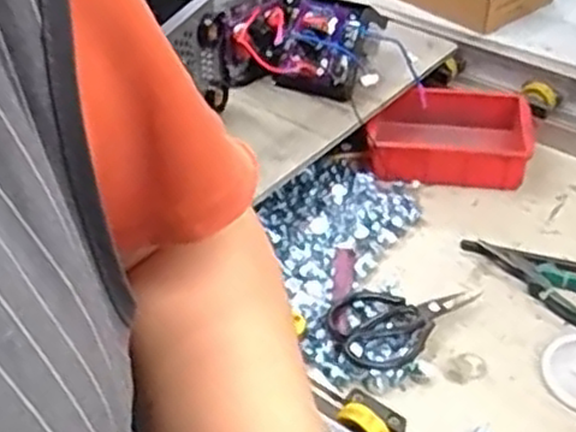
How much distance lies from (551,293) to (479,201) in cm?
17.6

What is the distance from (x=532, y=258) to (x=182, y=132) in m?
0.638

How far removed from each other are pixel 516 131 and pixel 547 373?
1.225ft

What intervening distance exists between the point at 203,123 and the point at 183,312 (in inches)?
3.01

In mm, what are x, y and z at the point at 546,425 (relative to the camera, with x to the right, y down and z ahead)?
(228, 183, 706)

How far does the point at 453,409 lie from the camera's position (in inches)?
28.33

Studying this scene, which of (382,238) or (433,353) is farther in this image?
(382,238)

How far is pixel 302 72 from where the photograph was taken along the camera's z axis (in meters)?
0.972

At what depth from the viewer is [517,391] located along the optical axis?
0.735m

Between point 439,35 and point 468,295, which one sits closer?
point 468,295

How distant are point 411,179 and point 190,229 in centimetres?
66.8

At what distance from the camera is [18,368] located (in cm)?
20.3

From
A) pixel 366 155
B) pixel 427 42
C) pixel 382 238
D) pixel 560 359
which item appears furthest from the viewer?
pixel 427 42

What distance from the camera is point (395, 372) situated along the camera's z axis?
2.441ft

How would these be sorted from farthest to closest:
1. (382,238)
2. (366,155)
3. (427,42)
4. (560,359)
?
(427,42)
(366,155)
(382,238)
(560,359)

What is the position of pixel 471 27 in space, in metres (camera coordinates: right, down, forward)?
(0.257, -0.263, 1.083)

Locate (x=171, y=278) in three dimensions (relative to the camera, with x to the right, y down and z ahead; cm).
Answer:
(-4.7, 2.5, 32.5)

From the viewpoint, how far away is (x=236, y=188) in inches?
12.00

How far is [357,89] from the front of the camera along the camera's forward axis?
3.102ft

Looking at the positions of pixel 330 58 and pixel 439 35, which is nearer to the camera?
pixel 330 58

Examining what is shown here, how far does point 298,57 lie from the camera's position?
96.7cm

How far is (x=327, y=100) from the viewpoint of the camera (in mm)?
961

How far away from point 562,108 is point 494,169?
0.152 m
